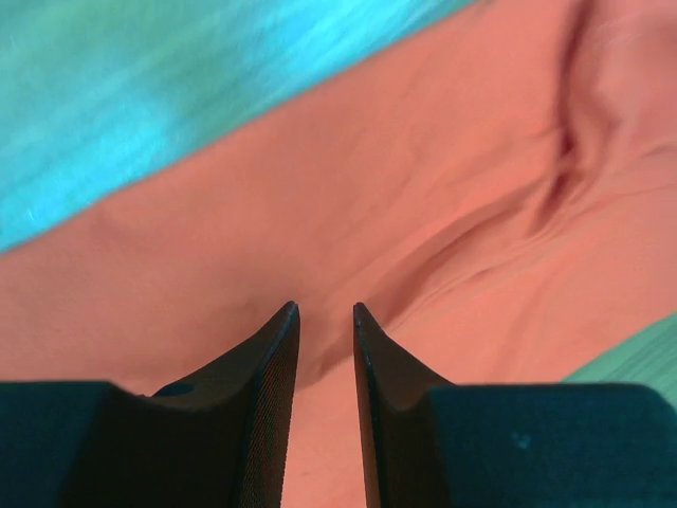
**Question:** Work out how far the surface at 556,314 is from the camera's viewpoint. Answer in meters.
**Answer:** 0.227 m.

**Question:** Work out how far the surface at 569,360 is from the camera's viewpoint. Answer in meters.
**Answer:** 0.242 m.

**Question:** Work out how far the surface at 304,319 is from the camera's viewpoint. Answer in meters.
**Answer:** 0.184 m.

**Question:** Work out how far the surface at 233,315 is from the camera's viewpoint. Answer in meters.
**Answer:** 0.175 m.

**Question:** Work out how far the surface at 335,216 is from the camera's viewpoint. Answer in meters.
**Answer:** 0.173 m.

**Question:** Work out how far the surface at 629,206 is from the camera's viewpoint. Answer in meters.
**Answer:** 0.215 m.

